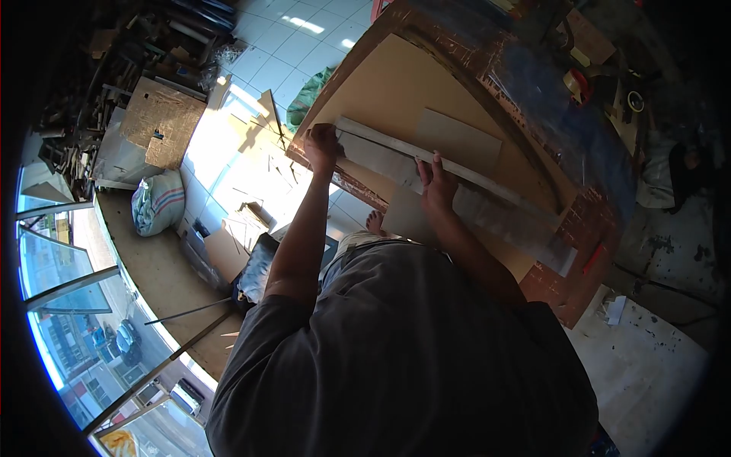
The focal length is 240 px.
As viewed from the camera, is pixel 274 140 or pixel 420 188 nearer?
pixel 420 188

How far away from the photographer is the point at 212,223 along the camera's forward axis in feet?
5.29

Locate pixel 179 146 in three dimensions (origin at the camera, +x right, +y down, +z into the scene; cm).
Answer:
(-175.6, -68.8, 148.1)

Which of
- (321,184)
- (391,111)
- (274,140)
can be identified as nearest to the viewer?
(321,184)

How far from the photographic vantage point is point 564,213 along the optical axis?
556 mm

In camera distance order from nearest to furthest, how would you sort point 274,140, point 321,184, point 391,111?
point 321,184
point 391,111
point 274,140

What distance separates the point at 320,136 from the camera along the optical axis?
1.764ft

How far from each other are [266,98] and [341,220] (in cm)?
112.1

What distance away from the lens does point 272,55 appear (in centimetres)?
144.7

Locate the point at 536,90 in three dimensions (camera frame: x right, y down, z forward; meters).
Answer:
(0.500, -0.406, 0.505)

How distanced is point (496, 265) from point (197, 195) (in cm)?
220.5

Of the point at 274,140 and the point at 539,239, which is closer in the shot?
the point at 539,239

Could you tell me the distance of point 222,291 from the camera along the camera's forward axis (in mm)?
1630

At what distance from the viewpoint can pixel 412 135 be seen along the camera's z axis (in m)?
0.55

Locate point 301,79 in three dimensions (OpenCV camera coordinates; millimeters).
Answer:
(-547, -1068, 1451)

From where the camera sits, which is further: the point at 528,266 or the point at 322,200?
the point at 528,266

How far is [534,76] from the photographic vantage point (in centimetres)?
50.4

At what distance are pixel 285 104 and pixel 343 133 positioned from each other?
3.899ft

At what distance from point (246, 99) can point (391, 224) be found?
170.0 cm

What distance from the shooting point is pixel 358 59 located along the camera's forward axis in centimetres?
54.3

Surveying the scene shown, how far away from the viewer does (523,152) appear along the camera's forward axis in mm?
546

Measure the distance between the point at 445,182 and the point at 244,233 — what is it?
151.7 cm

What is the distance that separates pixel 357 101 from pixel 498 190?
422 mm
